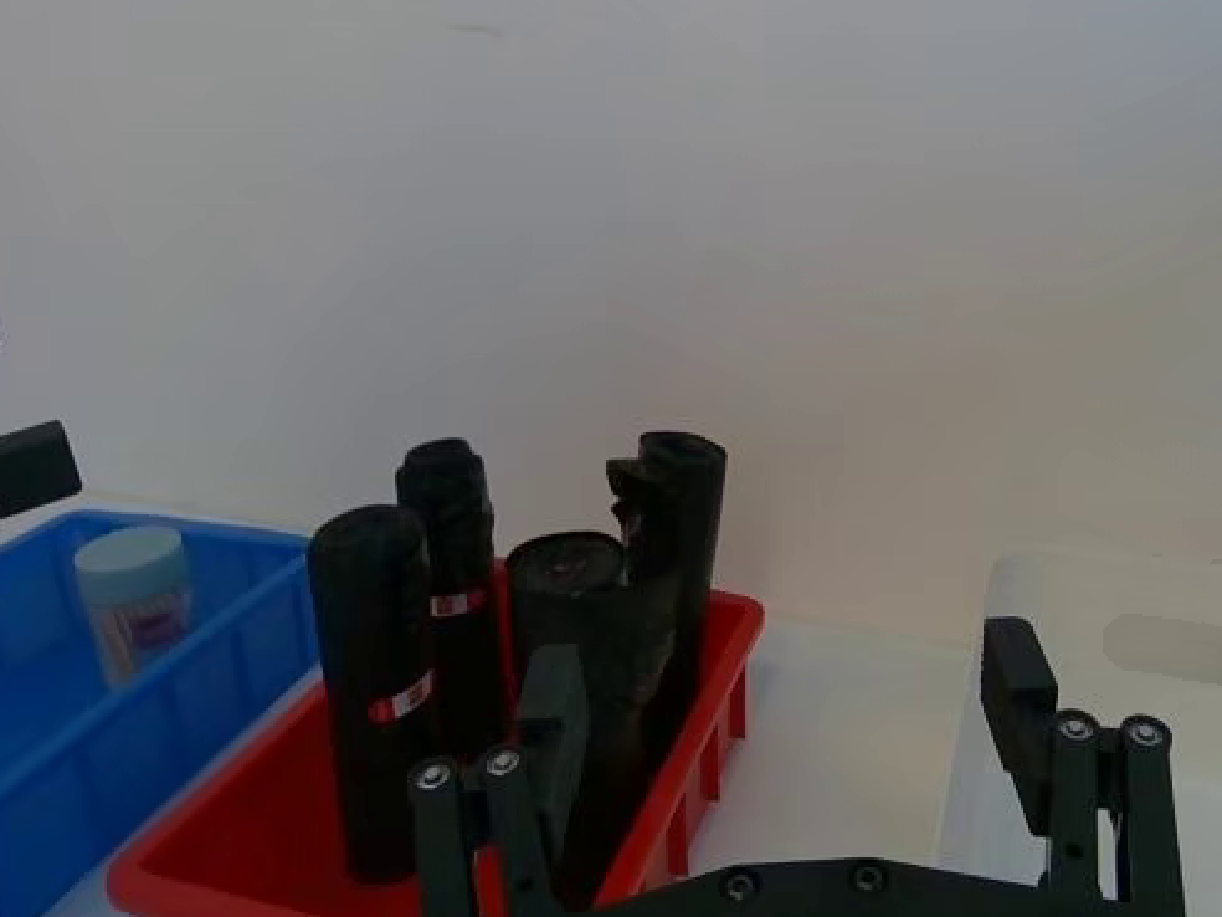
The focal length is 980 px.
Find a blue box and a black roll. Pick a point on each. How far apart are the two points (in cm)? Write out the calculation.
Blue box: at (78, 759), depth ≈ 40.6 cm
Black roll: at (363, 555), depth ≈ 37.0 cm
Offset across the image ≈ 16.4 cm
Depth offset = 40.6 - 37.0 = 3.6 cm
Distance = sqrt(offset across the image^2 + depth offset^2) = sqrt(16.4^2 + 3.6^2) = 16.8 cm
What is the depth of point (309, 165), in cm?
62.4
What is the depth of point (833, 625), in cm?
61.4
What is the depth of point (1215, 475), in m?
0.515
